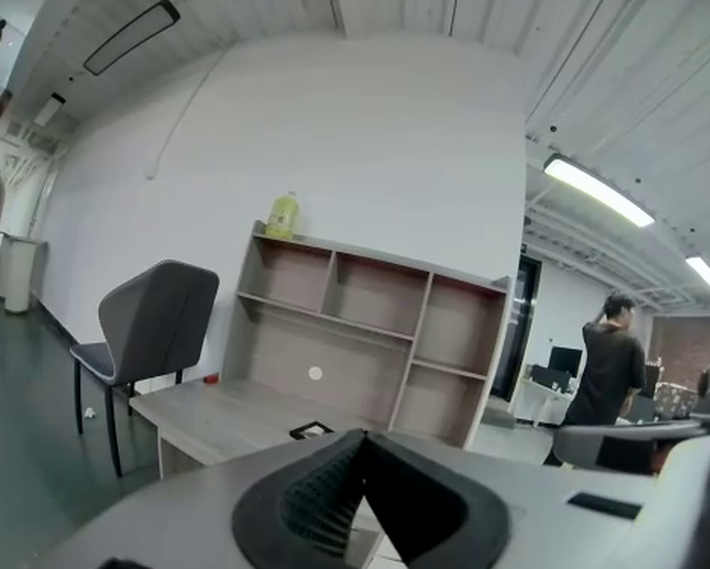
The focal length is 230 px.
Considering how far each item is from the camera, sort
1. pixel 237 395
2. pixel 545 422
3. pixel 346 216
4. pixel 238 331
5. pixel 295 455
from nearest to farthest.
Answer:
pixel 295 455 < pixel 237 395 < pixel 238 331 < pixel 346 216 < pixel 545 422

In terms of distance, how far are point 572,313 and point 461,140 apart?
3.820 metres

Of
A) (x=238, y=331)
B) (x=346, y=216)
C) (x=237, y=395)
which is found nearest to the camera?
(x=237, y=395)

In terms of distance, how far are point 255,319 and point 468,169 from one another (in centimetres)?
105.0

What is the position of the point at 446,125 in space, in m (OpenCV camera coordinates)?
(0.399, -0.724, 0.902)

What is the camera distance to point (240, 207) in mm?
963

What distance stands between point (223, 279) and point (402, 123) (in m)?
1.035

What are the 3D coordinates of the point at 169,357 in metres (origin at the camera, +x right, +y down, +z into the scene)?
(-0.653, 0.234, 0.647)

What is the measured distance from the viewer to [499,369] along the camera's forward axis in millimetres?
2946

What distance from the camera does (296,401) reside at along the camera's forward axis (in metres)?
0.745

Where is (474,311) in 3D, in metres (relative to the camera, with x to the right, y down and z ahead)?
(0.426, 0.090, 0.758)

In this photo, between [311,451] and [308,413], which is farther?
[308,413]

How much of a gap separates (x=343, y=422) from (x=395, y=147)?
108.2 centimetres

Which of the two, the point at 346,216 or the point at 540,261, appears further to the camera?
the point at 540,261

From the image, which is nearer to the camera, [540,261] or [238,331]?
[238,331]

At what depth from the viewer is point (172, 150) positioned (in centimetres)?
112.7

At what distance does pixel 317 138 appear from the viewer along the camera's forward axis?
3.173 feet

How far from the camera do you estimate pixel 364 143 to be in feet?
3.054

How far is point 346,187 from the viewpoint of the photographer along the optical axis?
904 mm

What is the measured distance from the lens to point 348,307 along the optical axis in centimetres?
82.2

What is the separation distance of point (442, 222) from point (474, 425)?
71.9 centimetres

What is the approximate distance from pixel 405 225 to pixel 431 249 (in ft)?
0.433

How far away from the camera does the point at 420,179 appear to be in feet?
2.855
